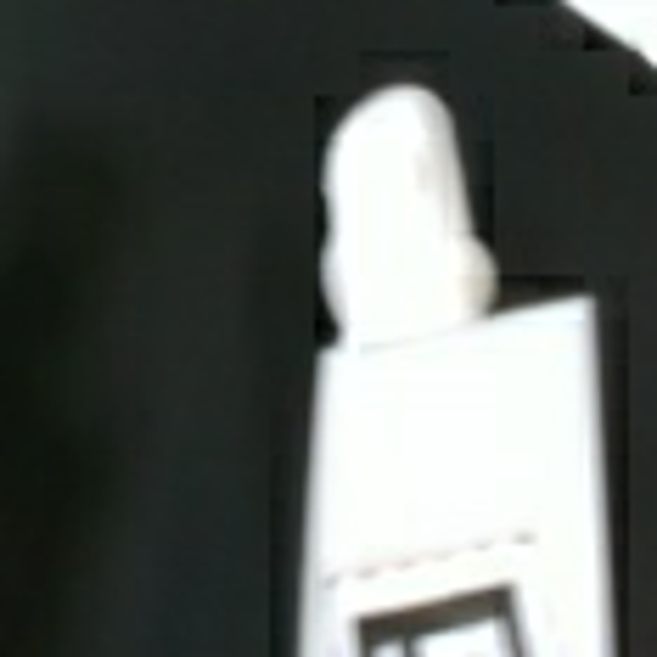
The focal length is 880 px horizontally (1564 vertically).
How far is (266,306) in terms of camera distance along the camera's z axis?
156mm

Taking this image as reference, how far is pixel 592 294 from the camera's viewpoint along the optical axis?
0.534 ft

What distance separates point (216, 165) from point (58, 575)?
5.2 centimetres

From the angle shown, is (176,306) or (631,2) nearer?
(176,306)

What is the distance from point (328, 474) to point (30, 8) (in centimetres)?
9.3

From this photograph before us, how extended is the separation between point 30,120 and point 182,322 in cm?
3.8

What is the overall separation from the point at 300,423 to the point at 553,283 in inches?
1.88

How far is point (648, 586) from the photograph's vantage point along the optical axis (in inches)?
5.83

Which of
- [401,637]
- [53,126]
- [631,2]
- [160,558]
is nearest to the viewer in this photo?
[401,637]

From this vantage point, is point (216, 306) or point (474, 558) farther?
point (216, 306)

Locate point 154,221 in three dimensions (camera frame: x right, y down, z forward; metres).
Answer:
(-0.032, -0.011, 0.159)

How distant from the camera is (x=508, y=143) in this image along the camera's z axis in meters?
0.17

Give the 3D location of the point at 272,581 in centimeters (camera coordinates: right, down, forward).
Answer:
(-0.9, 2.3, 14.2)

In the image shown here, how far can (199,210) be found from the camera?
0.16 meters

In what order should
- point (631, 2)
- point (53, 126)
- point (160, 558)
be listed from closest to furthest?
point (160, 558) < point (53, 126) < point (631, 2)

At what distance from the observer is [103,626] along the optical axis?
13.7 centimetres

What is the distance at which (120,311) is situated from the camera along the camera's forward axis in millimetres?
153

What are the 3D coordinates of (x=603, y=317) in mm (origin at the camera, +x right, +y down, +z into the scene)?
(48, -1, 162)

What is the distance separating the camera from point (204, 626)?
13.9 centimetres

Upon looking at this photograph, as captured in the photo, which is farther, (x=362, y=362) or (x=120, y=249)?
(x=120, y=249)

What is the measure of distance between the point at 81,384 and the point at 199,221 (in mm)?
27

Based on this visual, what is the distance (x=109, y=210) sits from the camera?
159 millimetres

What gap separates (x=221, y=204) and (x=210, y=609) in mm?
44
